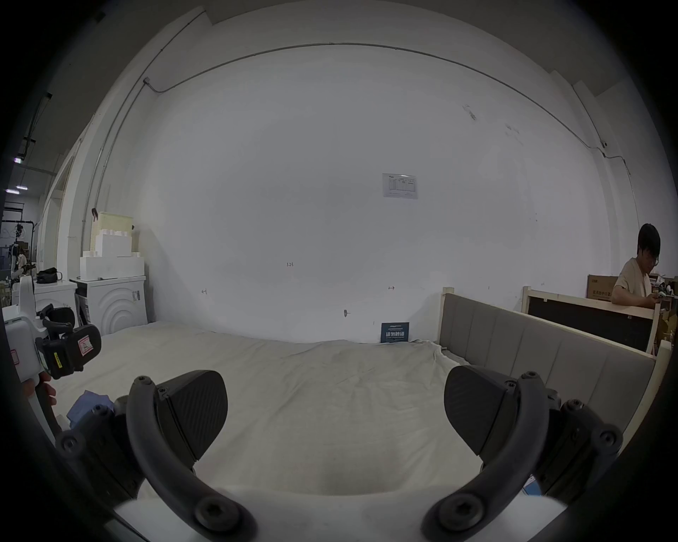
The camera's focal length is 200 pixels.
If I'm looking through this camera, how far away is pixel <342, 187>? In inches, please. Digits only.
45.6
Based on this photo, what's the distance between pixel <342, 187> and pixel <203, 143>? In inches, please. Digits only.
48.4
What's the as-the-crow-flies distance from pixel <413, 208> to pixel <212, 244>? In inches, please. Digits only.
53.0
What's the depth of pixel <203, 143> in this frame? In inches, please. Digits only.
45.3
